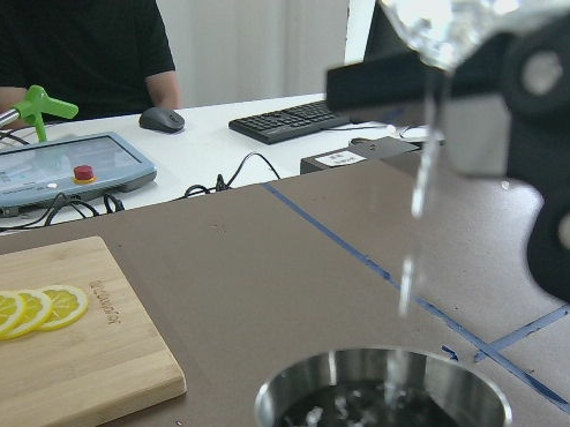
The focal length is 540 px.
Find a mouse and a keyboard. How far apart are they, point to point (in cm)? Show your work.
Mouse: pixel (164, 120), depth ~ 117.3 cm
Keyboard: pixel (272, 127), depth ~ 119.8 cm
Difference across the image ~ 23.5 cm
Depth difference = 119.8 - 117.3 = 2.5 cm
Distance = sqrt(difference across the image**2 + depth difference**2) = sqrt(23.5**2 + 2.5**2) = 23.6 cm
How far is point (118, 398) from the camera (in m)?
0.37
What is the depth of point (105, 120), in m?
1.22
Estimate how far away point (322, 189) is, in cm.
72.5
